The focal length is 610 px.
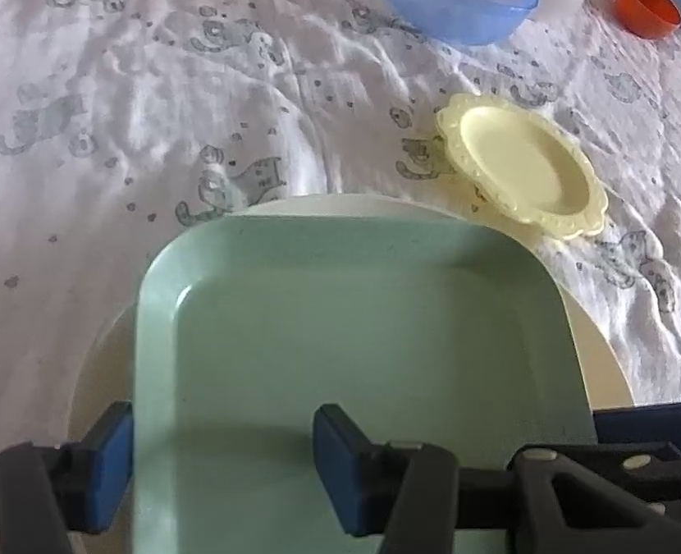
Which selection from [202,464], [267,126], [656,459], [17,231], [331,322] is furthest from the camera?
[267,126]

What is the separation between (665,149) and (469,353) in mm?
264

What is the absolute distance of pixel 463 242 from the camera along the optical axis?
0.687 ft

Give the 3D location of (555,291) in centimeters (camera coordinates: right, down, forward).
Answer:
(7.4, 0.5, 20.0)

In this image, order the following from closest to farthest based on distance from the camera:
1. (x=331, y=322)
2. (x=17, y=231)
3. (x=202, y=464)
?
(x=202, y=464) → (x=331, y=322) → (x=17, y=231)

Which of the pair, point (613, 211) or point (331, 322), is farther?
point (613, 211)

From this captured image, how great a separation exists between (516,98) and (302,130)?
0.464 feet

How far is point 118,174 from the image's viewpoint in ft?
0.815

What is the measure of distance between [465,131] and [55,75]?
213 mm

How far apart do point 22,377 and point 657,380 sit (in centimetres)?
25.4

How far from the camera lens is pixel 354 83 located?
1.038 feet

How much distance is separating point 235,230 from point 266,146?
9.3cm

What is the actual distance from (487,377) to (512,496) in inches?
3.89

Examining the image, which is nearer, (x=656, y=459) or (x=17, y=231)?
(x=656, y=459)

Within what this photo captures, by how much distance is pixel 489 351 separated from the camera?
0.197 meters

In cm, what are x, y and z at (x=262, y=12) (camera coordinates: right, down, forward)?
(-4.3, -16.3, 34.9)

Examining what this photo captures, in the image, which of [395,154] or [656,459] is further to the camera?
[395,154]

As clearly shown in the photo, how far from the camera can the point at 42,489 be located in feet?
0.261

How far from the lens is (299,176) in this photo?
261 millimetres

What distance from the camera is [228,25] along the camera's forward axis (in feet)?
1.095

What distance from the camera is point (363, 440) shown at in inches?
5.12

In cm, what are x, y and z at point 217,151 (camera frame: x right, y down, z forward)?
(-5.4, -5.7, 26.6)

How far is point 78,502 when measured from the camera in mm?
97
